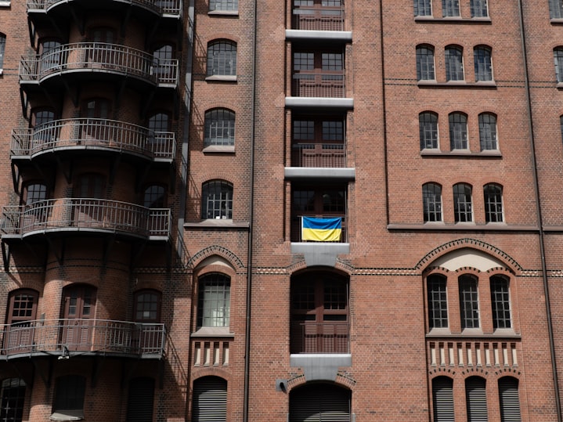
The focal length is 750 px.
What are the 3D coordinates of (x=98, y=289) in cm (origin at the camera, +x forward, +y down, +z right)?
(2617, 270, -631)

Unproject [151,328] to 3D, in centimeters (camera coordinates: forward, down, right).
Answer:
(2673, 415, -459)

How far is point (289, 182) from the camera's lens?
28527 mm

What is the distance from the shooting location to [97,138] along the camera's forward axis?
27407 mm

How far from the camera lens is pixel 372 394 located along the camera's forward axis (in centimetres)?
2602

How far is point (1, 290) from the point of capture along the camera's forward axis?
89.2ft

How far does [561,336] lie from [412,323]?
5.52 m

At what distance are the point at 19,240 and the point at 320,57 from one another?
13598mm

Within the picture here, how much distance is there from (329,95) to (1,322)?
48.6 feet

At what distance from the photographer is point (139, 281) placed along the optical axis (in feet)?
89.5

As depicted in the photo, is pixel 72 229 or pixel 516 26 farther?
pixel 516 26

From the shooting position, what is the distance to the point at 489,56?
30.5 m

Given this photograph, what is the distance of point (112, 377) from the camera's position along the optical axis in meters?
25.7

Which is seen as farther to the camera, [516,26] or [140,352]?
[516,26]

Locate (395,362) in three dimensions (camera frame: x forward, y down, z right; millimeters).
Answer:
(26380, 5371, 4034)

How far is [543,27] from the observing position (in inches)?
1201

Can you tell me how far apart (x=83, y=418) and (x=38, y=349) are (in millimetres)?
2692

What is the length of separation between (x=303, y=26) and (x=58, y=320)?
1499 centimetres

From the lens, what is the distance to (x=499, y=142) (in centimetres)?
2919

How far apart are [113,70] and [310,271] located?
10222mm
